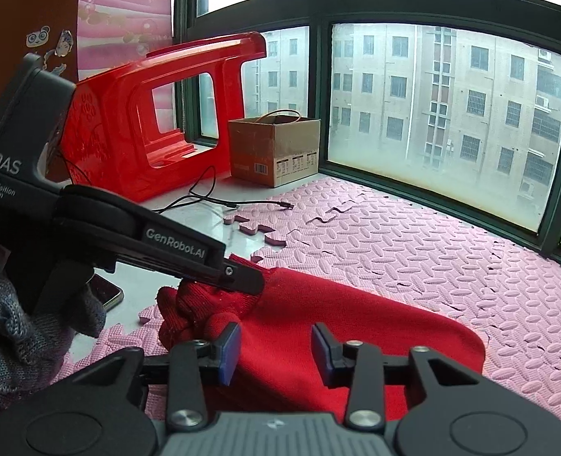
Operator: Estimate depth: pixel (61, 66). (Unit: cm) Round it. Just the number.
Robot: 63
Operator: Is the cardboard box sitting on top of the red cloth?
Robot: No, the cardboard box is near the window, away from the red cloth.
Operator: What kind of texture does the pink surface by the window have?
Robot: The pink surface has a raised, repeating interlocking pattern.
Operator: How far off is pixel (187, 86) from whoever took this picture? (Unit: cm) Round it. Just the number.
Robot: 107
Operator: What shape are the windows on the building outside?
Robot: The windows on the building outside are rectangular.
Operator: distance from the spot at (371, 317) to pixel (201, 135)? (Unit: cm) Round it. Just the number.
Robot: 114
Operator: quick check: pixel (486, 232) or the spot at (371, 317) closer to cam?
Robot: spot at (371, 317)
